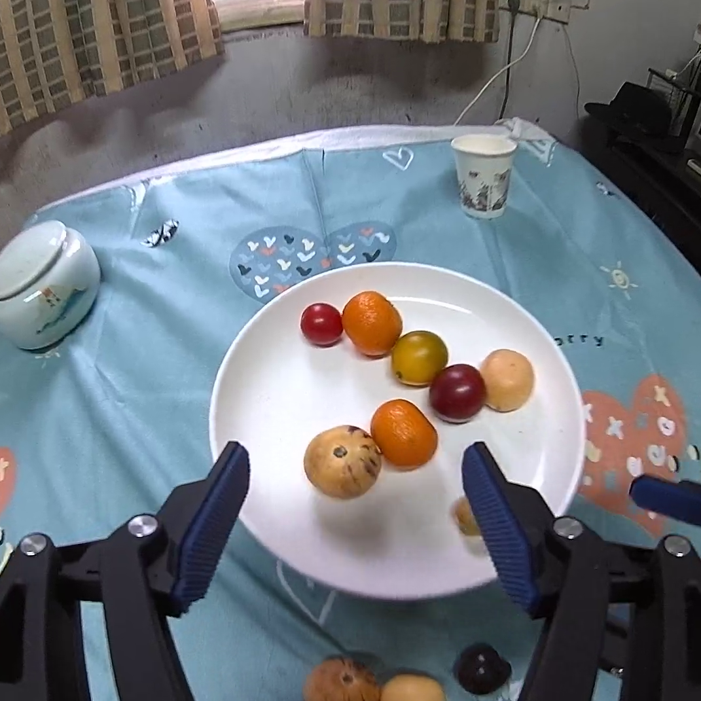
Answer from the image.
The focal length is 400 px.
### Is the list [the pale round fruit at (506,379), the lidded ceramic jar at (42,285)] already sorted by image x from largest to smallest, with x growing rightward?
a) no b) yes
b)

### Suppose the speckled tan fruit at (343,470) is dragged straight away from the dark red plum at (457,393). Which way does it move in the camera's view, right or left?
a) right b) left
b)

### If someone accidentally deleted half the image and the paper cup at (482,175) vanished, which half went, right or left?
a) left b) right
b)

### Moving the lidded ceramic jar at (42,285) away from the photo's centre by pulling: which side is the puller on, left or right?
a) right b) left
b)

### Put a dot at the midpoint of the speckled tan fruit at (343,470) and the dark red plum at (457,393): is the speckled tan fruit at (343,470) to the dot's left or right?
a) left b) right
a)

